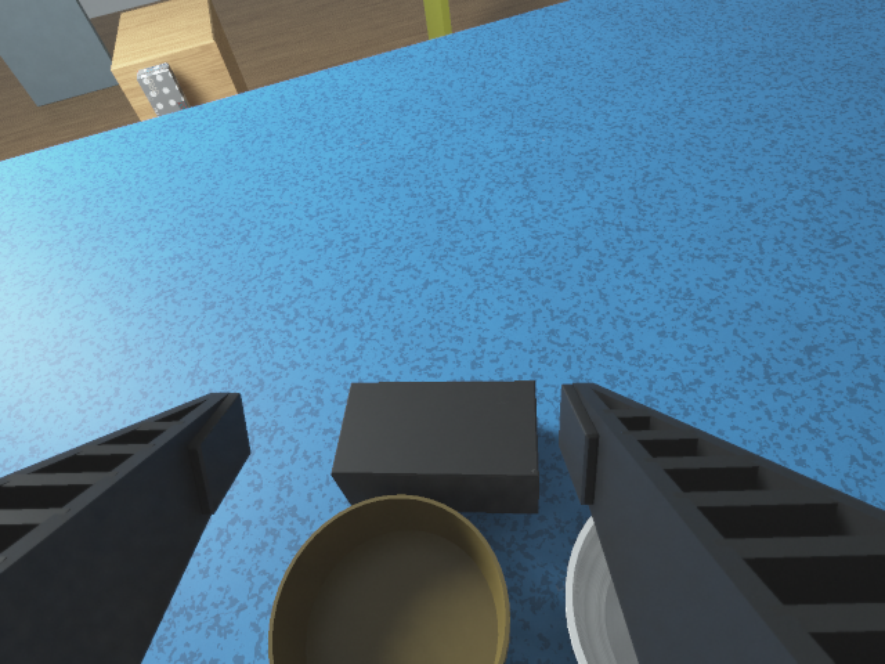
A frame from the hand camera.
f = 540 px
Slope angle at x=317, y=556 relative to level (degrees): 83
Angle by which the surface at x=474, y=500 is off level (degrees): 90
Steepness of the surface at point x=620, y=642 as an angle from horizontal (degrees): 0
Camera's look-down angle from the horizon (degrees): 49
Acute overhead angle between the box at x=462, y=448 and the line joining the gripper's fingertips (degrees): 5
